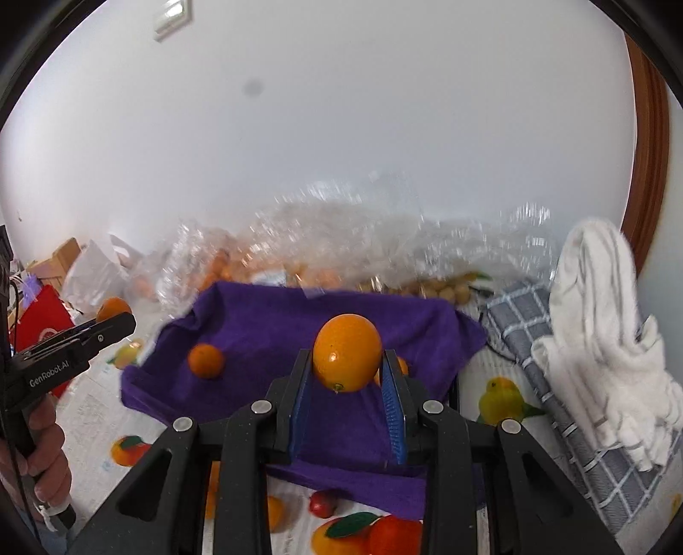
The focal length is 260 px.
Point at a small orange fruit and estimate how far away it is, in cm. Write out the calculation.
Location: (347, 347)
Edge pixels: (347, 314), (347, 392)
Size in pixels = 392 − 314 = 78 px
True size ≈ 3.5 cm
Distance from the camera = focal length × true size / size in pixels = 260 × 3.5 / 78 = 11.7 cm
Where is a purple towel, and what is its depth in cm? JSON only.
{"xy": [259, 326], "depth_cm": 31.9}
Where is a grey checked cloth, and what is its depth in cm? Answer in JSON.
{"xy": [518, 315], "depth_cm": 24.9}
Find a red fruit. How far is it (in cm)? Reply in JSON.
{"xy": [323, 501], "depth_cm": 14.2}
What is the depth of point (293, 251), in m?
0.360
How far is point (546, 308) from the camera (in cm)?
24.5
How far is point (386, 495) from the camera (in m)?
0.138
